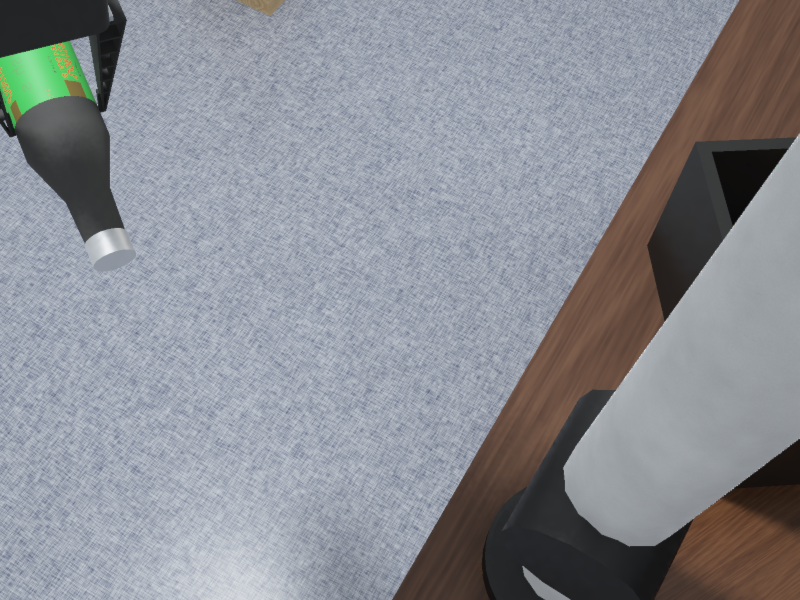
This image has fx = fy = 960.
Say the depth of the bottle located at [67, 144]. Roughly is fine. Write numbers in words. -> sixty-six centimetres
Say the depth of point [493, 556]. Roughly is fine. Write numbers in words. -> eighty centimetres
Say the depth of point [674, 323]. Roughly is fine. Write numbers in words. -> forty-three centimetres
Say the depth of point [140, 207]. Roughly is fine. Write numbers in words. -> one hundred ninety-one centimetres
Say the depth of point [258, 71]. Roughly is fine. Write numbers in words. -> two hundred nine centimetres
